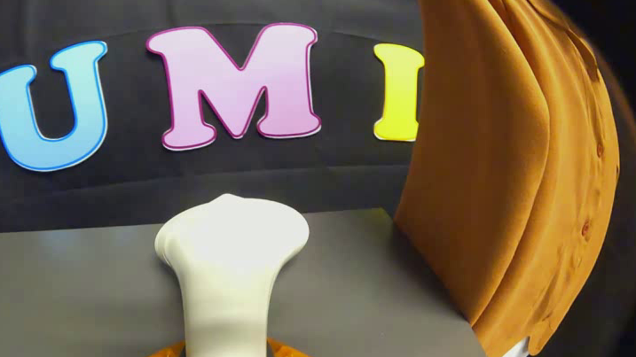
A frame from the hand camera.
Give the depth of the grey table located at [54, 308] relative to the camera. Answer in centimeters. Around 13 cm.
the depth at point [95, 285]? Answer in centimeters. Approximately 16 cm.
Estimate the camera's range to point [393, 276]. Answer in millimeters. Maybe 217 mm.
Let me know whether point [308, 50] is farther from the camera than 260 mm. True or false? True
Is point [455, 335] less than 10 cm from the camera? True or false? False
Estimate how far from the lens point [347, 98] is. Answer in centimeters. That's 70 cm.
